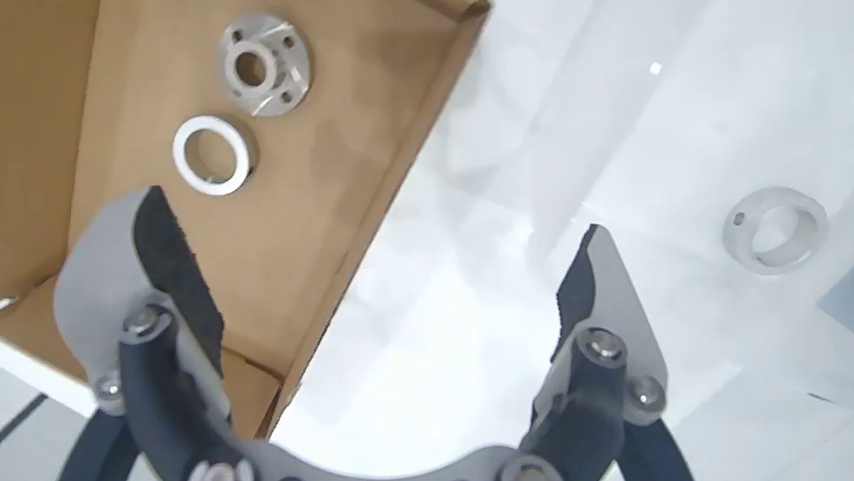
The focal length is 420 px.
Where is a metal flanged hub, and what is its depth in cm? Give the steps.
Location: (266, 62)
Edge pixels: (264, 13), (269, 117)
Span in the image = sqrt((269 - 264)^2 + (117 - 13)^2) = 104 px
True span: about 5.5 cm
Distance from the camera = focal length * true span / span in the image = 420 * 5.5 / 104 = 22.2 cm
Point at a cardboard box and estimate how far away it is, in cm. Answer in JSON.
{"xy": [320, 33], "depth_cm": 22.5}
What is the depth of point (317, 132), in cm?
24.8
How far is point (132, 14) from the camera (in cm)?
23.9
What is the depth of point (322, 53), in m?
0.23
